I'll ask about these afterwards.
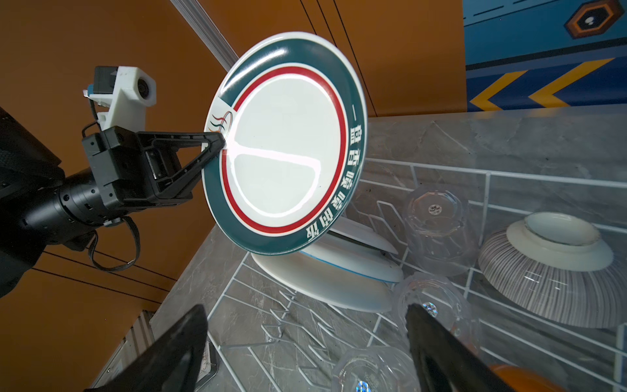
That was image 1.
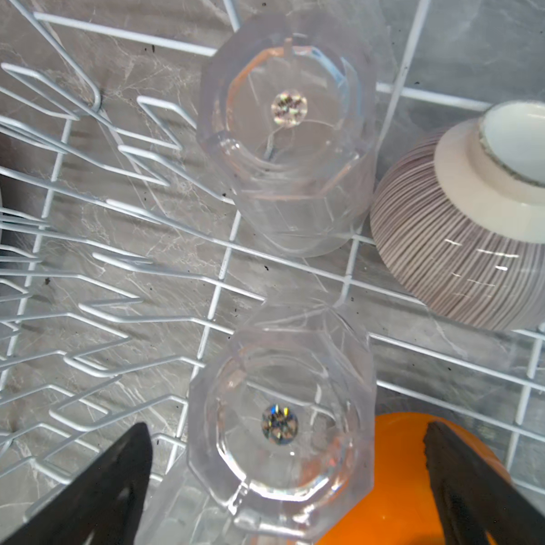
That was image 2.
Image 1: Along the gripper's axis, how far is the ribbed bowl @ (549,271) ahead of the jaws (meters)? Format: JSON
{"answer_m": 0.081}
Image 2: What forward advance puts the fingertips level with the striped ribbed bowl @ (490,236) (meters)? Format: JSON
{"answer_m": 0.057}
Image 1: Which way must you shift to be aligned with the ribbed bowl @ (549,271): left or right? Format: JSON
{"answer": "right"}
